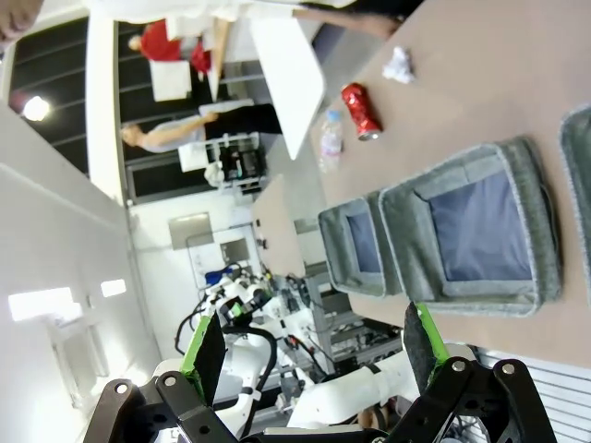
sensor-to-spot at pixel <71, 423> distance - 1.79 m
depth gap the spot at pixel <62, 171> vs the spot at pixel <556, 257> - 2.60 m
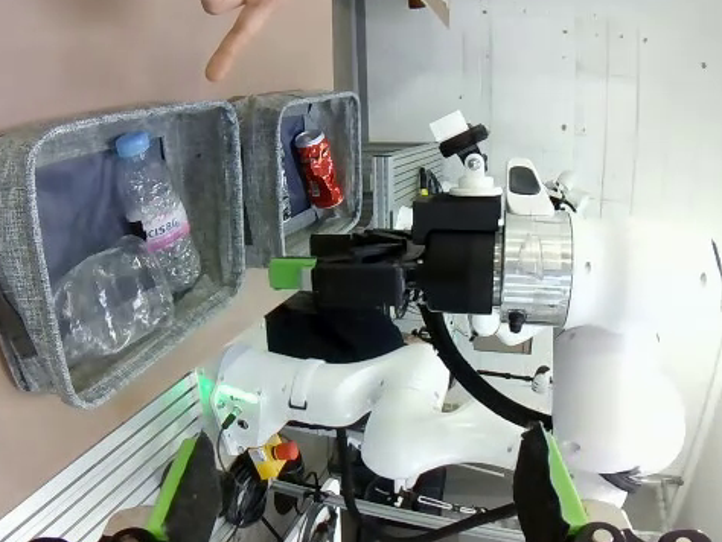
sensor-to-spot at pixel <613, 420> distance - 0.41 m
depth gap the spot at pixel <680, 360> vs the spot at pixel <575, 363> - 2.89 m
